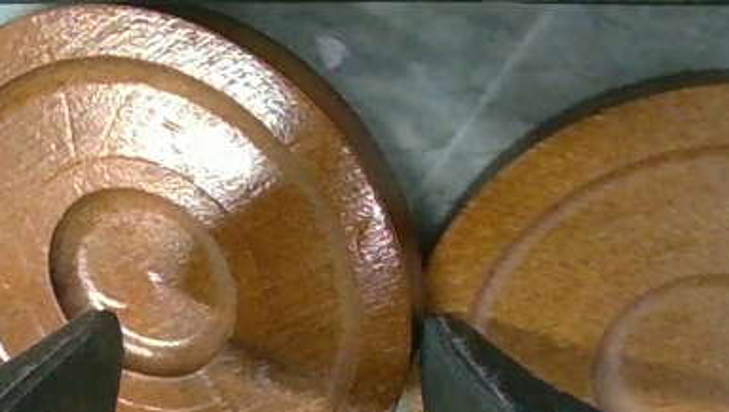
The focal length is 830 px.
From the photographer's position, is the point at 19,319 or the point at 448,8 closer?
the point at 448,8

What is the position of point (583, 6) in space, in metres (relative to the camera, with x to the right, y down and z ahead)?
(0.036, -0.033, 0.142)

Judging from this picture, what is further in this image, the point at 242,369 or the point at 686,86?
the point at 242,369

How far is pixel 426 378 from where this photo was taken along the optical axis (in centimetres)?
14.0

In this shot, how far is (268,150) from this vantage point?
148mm

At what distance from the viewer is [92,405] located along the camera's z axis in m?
0.128

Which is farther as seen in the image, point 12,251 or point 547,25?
point 12,251

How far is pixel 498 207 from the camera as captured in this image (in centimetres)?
14.6

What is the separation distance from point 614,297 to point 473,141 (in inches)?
1.48

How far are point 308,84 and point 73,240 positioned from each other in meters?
0.060

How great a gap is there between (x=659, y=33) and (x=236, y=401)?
0.346ft

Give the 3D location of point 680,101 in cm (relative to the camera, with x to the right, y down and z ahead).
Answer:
(5.0, -1.7, 13.6)

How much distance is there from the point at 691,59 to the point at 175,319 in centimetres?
10.7

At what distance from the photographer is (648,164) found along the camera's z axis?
141mm

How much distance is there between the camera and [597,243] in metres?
0.148

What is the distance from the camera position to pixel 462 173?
0.510ft

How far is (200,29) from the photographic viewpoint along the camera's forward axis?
14.1cm

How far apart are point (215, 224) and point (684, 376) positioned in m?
0.094

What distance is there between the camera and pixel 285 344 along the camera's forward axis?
16.1cm

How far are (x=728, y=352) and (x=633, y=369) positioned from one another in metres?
0.017

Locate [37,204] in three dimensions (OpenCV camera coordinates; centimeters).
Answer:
(-6.6, 0.0, 16.1)
